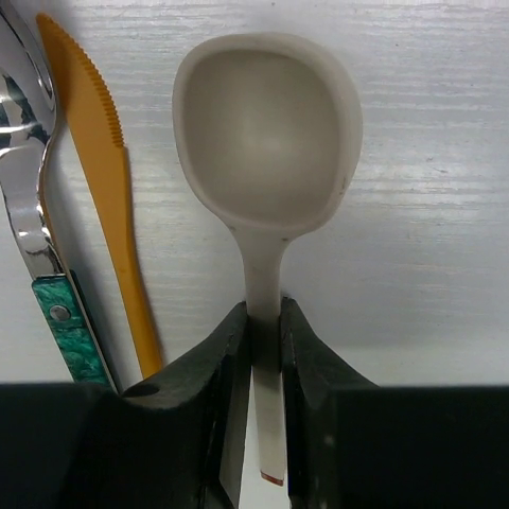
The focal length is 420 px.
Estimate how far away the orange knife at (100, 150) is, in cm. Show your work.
Physical size ~ 10.3 cm
Edges: (65, 32), (159, 344)
Apparent size = sqrt((159 - 65)**2 + (344 - 32)**2) = 326 px
Distance = focal length * physical size / apparent size = 420 * 10.3 / 326 = 13.3 cm
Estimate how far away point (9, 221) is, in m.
0.126
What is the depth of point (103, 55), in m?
0.113
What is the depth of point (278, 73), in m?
0.106
